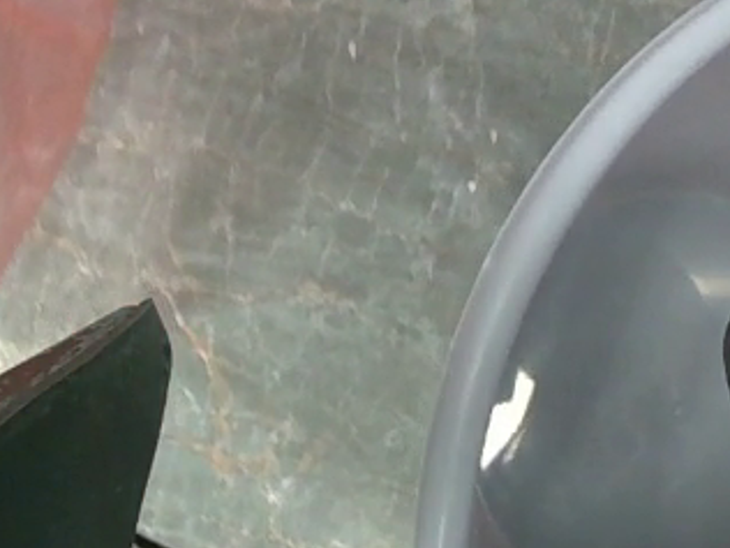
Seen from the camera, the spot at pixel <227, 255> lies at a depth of 43.4 cm.
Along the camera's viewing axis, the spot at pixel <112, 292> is 43.4 cm out.
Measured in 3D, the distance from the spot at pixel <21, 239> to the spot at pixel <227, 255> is 8.6 cm.
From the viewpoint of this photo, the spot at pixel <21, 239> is 43.6 cm away.
